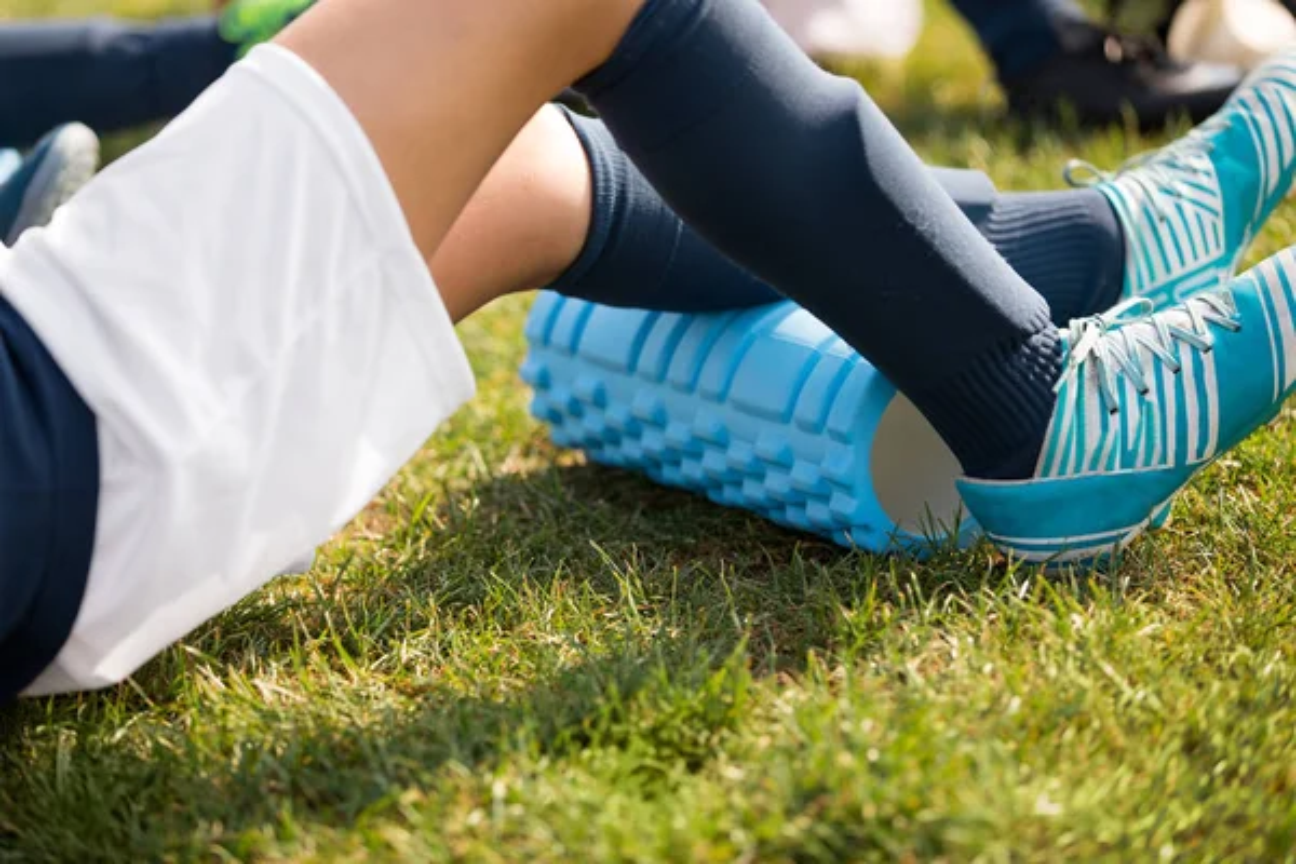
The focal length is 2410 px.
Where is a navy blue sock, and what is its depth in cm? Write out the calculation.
Location: (713, 281)
Endpoints: (588, 238), (1124, 247)
Apparent size = sqrt((1124 - 588)^2 + (247 - 238)^2) = 536 px
Real size ≈ 33.1 cm
Depth = focal length * real size / apparent size = 2410 * 33.1 / 536 = 148.8 cm
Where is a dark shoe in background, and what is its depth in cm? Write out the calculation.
Location: (1119, 81)
Endpoints: (1003, 81), (1238, 83)
Apparent size = sqrt((1238 - 1003)^2 + (83 - 81)^2) = 235 px
Real size ≈ 22.1 cm
Depth = focal length * real size / apparent size = 2410 * 22.1 / 235 = 226.6 cm
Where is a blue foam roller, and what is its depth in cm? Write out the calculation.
Location: (748, 417)
Endpoints: (528, 335), (977, 534)
Apparent size = sqrt((977 - 528)^2 + (534 - 335)^2) = 491 px
Real size ≈ 30.2 cm
Depth = focal length * real size / apparent size = 2410 * 30.2 / 491 = 148.2 cm
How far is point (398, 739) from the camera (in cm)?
125.7
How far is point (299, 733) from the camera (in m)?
1.272
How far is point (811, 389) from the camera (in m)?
1.429
